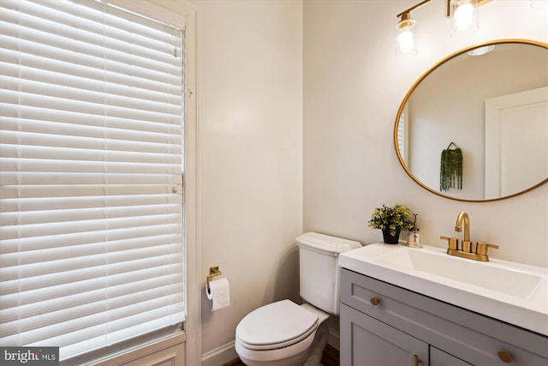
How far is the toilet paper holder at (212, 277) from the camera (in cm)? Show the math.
Opposite edges: (219, 269), (206, 288)
Actual size ≈ 14.7 cm
Size in pixels = √((219 − 206)² + (288 − 269)²) = 23 px
Focal length ≈ 240 px
Distance from the camera = focal length × actual size ÷ size in pixels = 240 × 14.7 ÷ 23 = 153.4 cm
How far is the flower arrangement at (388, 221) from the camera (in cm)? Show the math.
Opposite edges: (367, 222), (414, 222)
Actual size ≈ 26.2 cm
Size in pixels = 414 − 367 = 47 px
Distance from the camera = focal length × actual size ÷ size in pixels = 240 × 26.2 ÷ 47 = 133.8 cm
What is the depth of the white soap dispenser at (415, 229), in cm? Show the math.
Opposite edges: (413, 213), (416, 248)
Actual size ≈ 18.6 cm
Size in pixels = √((416 − 413)² + (248 − 213)²) = 35 px
Distance from the camera = focal length × actual size ÷ size in pixels = 240 × 18.6 ÷ 35 = 127.5 cm
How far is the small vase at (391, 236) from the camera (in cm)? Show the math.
Opposite edges: (382, 232), (400, 232)
Actual size ≈ 10.4 cm
Size in pixels = 400 − 382 = 18 px
Distance from the camera = focal length × actual size ÷ size in pixels = 240 × 10.4 ÷ 18 = 138.7 cm
